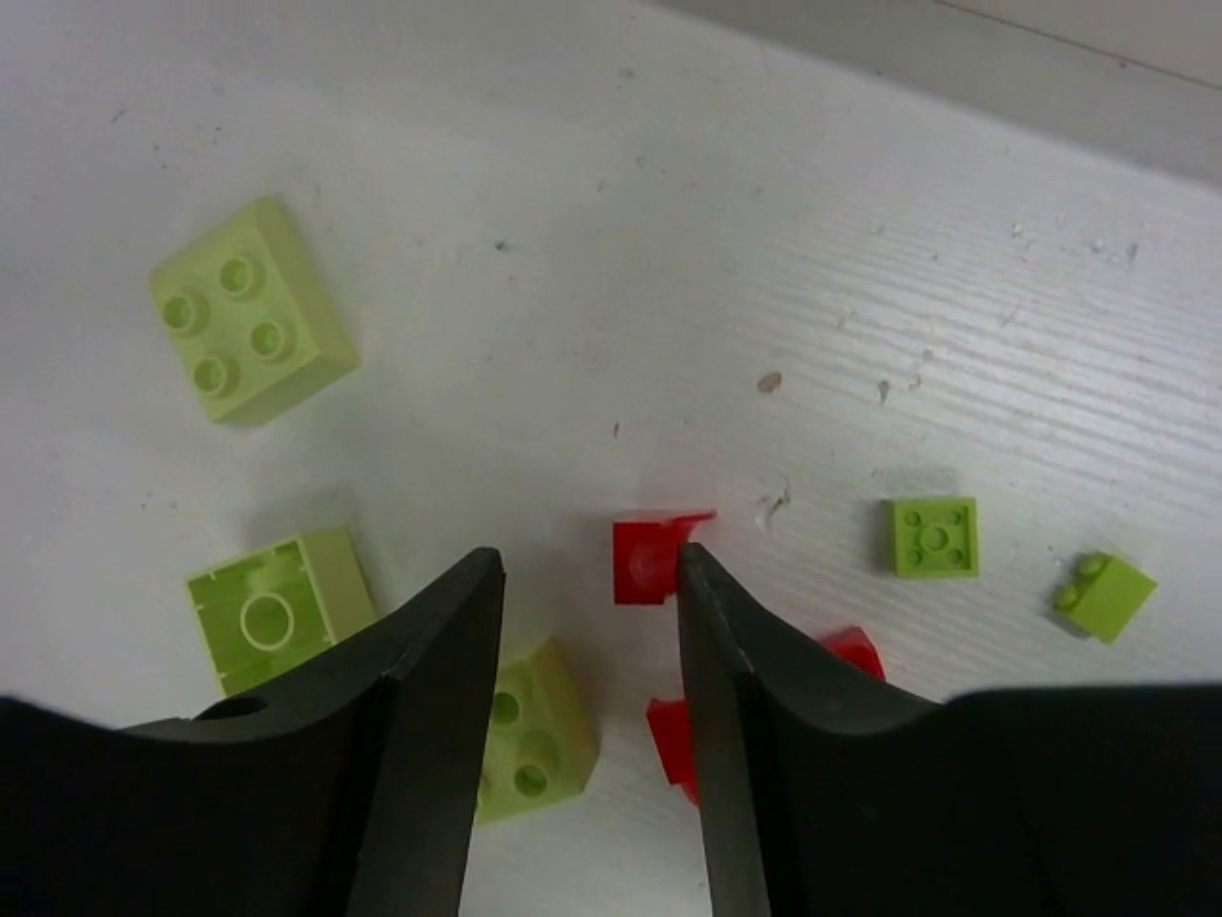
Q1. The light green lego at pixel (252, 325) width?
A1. approx. 0.035 m

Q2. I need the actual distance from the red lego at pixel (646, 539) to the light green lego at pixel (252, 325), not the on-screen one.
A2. approx. 0.098 m

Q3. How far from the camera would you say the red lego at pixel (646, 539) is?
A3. approx. 0.147 m

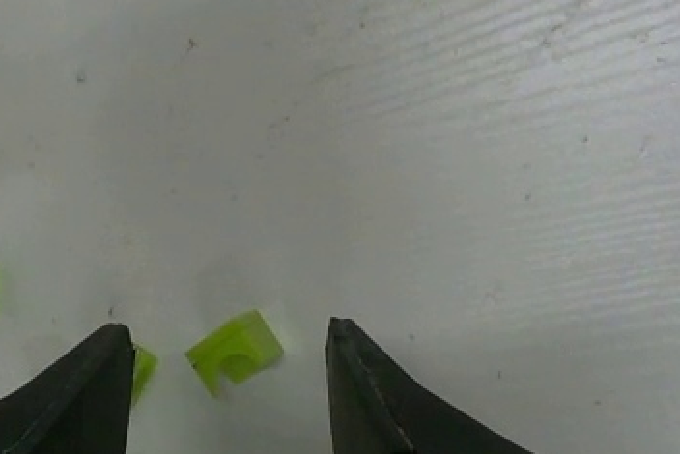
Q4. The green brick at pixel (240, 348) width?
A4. approx. 0.020 m

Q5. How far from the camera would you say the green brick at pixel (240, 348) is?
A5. approx. 0.181 m

